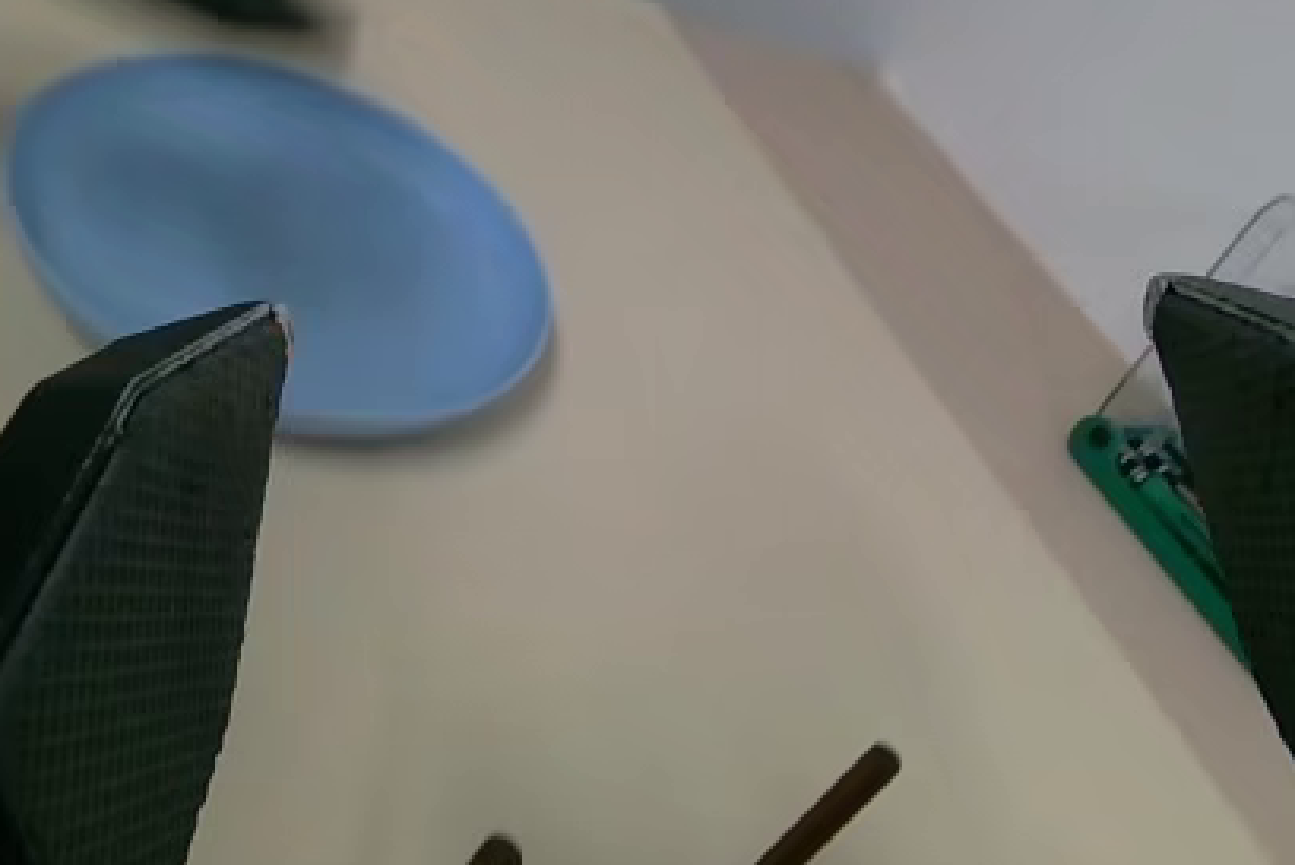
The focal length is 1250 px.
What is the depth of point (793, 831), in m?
0.28
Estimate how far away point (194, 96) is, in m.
0.47
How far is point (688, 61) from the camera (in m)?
0.79
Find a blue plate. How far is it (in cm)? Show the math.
Pixel: (175, 185)
Edges: (19, 117), (533, 365)
Size in the image = sqrt((533 - 19)**2 + (365 - 117)**2) = 571 px
Actual size ~ 19.2 cm
Depth = focal length * actual size / size in the image = 1250 * 19.2 / 571 = 42.0 cm
